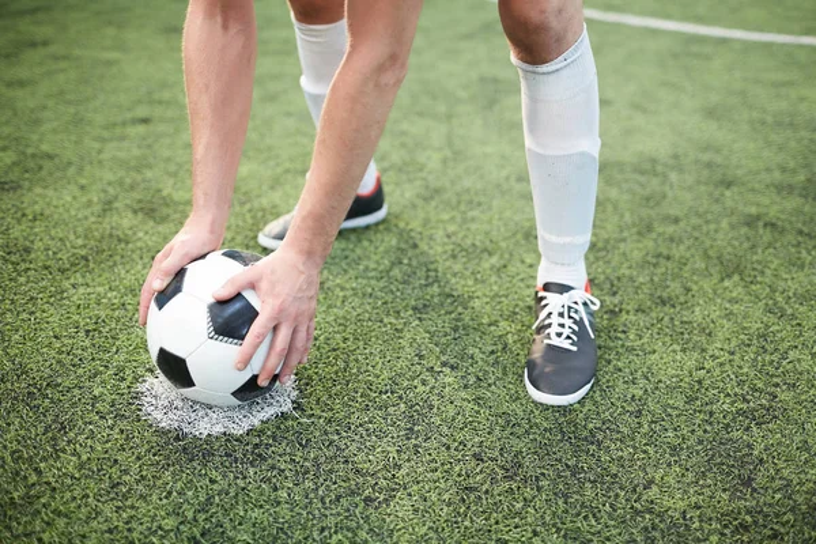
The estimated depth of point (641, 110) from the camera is 2.7 m.
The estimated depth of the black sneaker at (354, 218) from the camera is 2.0 m.
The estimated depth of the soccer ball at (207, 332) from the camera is 1.4 m.
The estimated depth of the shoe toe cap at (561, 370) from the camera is 1.6 m.
